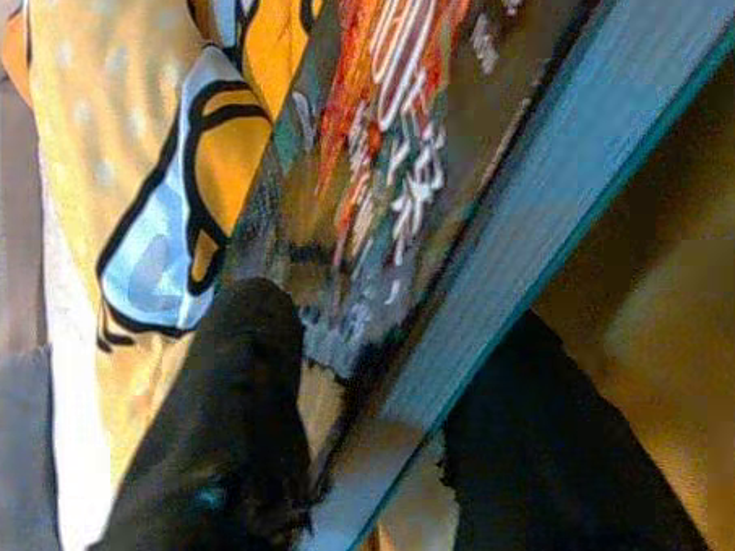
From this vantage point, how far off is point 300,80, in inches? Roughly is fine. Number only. 7
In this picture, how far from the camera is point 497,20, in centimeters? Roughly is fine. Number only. 7
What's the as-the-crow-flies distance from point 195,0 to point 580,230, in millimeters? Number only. 252
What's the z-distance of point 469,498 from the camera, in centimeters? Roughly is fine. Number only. 7
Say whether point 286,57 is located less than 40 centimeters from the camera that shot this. Yes.
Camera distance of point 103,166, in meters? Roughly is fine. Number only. 0.23
